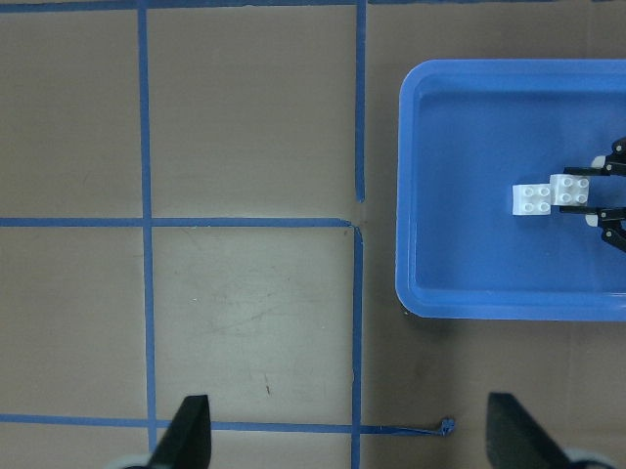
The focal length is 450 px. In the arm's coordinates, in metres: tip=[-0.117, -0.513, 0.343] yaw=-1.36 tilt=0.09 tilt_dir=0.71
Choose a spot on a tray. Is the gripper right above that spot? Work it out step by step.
Tray: pixel (469, 137)
Going straight down, the gripper lands at: (342, 275)
Gap right in the picture ≈ 0.141 m
Gap up in the picture ≈ 0.150 m
Picture right, in the arm's axes = (cos(yaw), sin(yaw)) = (cos(-1.36), sin(-1.36)) = (0.209, -0.978)
Picture up, in the arm's axes = (-sin(yaw), cos(yaw)) = (0.978, 0.209)
Move = gap right * picture right + gap up * picture up = 0.141 * (0.209, -0.978) + 0.150 * (0.978, 0.209) = (0.176, -0.107) m
Target = tip + move = (-0.117, -0.513) + (0.176, -0.107) = (0.059, -0.620) m
Distance to move = sqrt(0.176^2 + (-0.107)^2) = 0.206 m
Lined up (within 0.02 m)? 0.206 >= 0.02, so no
